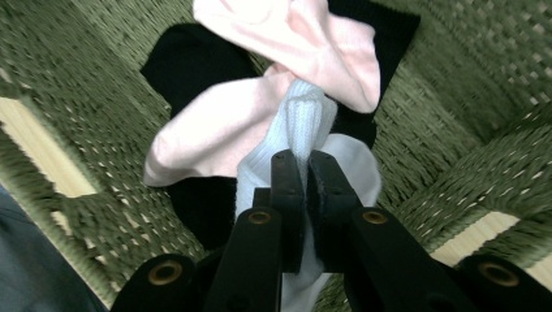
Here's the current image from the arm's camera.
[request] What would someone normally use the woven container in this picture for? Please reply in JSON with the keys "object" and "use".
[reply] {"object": "woven basket", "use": "storing or carrying household items such as laundry"}
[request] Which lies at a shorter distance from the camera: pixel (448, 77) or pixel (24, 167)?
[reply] Pixel (24, 167).
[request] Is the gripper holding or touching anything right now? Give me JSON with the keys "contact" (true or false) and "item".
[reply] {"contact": true, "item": "pale, whitish-blue knit fabric"}
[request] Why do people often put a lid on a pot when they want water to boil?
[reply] A lid traps heat and steam, so the water boils faster.
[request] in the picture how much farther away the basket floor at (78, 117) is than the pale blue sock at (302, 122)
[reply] 9.3 centimeters.
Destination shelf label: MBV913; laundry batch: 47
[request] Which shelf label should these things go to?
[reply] They should go to the shelf labelled MBV913.
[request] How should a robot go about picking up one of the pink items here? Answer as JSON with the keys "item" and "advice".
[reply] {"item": "pink fabric item", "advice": "Pinch a raised fold of the cloth, then lift slowly so that neighbouring pieces don't come along with it."}
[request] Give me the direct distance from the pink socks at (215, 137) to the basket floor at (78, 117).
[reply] 10.8 centimeters.
